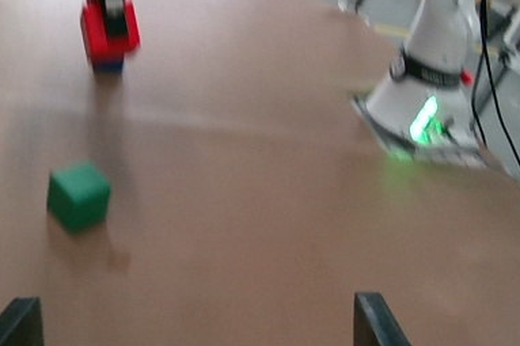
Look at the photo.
(1) Determine how far the end effector tips are from the green cube at pixel (78, 197).
(a) 0.22 m (b) 0.11 m (c) 0.43 m (d) 0.06 m
Solution: c
